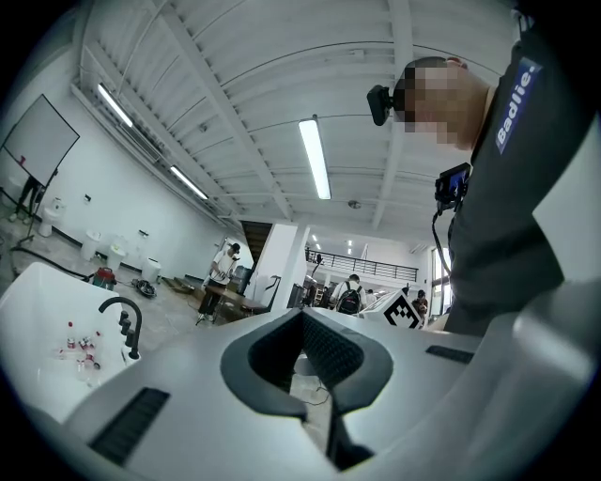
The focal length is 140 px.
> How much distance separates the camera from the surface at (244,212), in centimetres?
416
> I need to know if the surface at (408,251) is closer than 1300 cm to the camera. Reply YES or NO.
YES
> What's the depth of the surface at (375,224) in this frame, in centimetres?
272
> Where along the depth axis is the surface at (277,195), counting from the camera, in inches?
114
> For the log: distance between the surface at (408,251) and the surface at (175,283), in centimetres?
1097
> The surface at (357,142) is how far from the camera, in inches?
60
